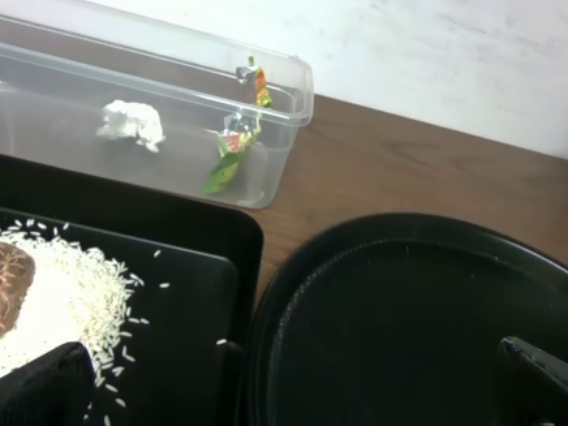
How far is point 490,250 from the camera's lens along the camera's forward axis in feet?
1.304

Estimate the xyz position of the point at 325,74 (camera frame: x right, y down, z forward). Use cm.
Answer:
(5.7, -19.2, 58.9)

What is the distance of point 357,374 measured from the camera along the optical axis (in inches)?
10.62

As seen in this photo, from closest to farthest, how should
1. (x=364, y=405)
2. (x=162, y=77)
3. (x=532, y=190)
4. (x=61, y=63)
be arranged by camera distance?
1. (x=364, y=405)
2. (x=61, y=63)
3. (x=162, y=77)
4. (x=532, y=190)

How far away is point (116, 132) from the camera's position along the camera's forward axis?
328mm

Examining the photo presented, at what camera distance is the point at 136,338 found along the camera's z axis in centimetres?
25.2

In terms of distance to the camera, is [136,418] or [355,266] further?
[355,266]

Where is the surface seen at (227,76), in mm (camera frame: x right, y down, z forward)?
(-56, -136, 421)

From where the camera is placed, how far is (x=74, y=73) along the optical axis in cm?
29.0

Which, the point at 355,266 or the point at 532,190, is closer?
the point at 355,266

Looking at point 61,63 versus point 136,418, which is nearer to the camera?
point 136,418

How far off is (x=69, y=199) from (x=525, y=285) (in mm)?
386

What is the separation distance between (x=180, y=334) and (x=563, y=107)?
2.033 ft

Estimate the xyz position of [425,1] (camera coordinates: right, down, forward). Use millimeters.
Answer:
(177, -265, 524)

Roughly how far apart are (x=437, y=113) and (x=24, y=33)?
0.518m

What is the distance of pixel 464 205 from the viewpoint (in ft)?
1.539

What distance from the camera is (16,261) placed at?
245mm

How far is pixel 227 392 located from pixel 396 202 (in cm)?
27.5

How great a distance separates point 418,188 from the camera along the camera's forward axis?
47.2 cm

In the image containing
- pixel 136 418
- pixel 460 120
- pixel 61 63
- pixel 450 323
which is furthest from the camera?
pixel 460 120

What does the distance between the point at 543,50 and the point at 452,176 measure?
0.224 metres

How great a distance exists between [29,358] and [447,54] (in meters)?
0.569

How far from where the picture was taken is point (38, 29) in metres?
0.400
